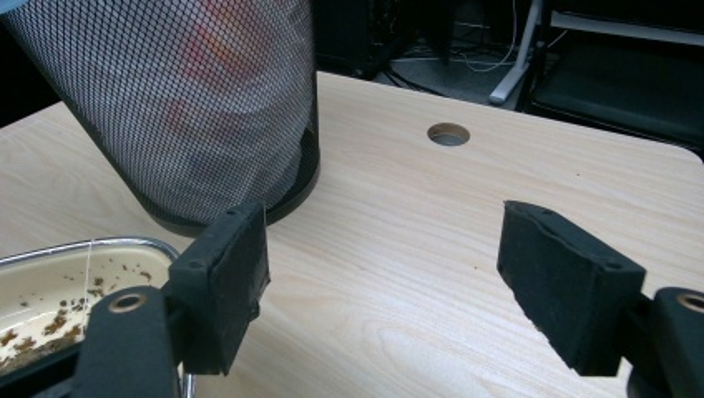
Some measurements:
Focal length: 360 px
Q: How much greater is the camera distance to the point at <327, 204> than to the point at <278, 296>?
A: About 7.2 centimeters.
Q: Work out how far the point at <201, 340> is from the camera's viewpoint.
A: About 6.8 centimeters.
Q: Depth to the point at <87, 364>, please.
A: About 4.9 centimeters.
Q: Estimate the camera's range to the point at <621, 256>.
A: About 6.8 centimeters.
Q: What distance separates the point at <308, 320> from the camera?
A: About 26.3 centimeters.
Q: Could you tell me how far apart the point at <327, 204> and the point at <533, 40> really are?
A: About 185.4 centimeters.
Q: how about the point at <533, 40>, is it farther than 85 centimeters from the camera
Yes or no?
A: Yes.
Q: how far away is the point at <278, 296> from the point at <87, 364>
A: About 23.7 centimeters.
